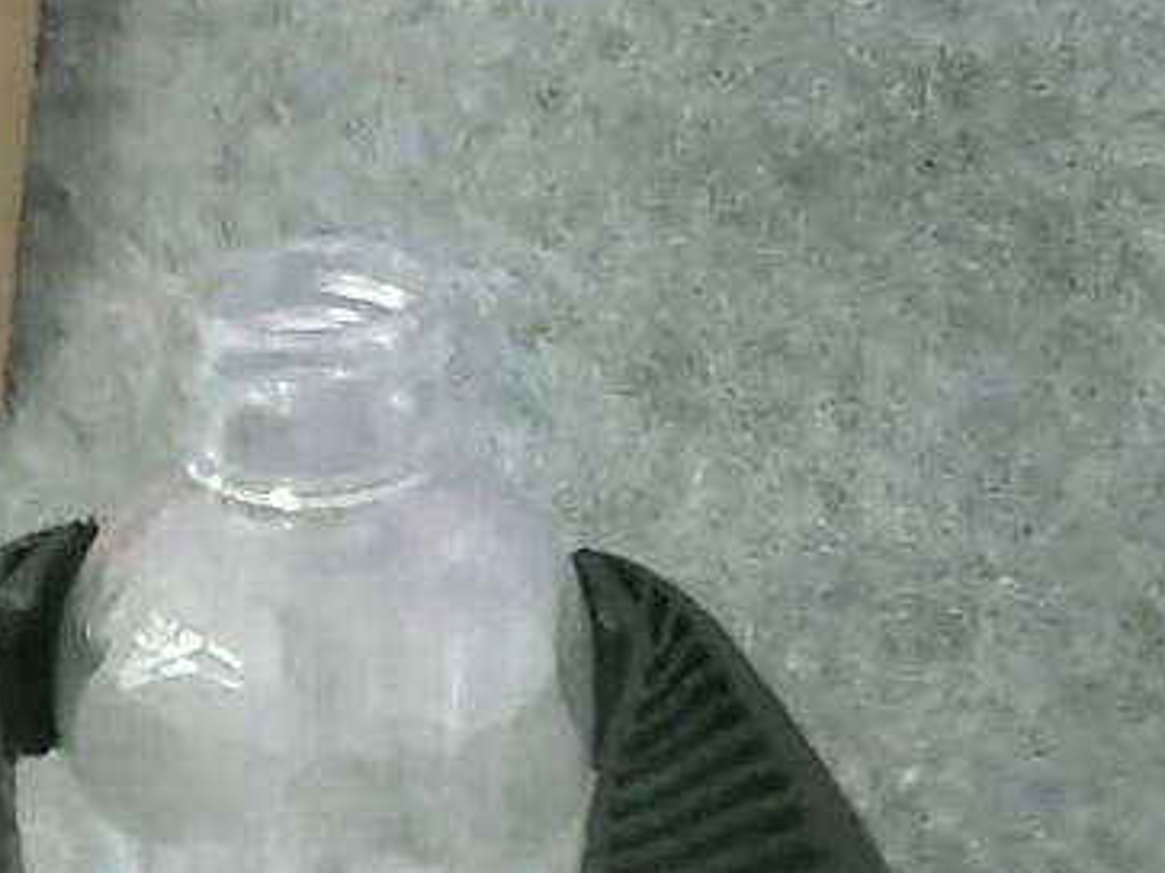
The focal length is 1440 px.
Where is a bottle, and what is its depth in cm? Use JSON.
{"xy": [322, 669], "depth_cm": 12.1}
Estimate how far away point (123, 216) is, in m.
0.287
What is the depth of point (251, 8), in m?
0.293
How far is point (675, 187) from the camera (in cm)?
28.1
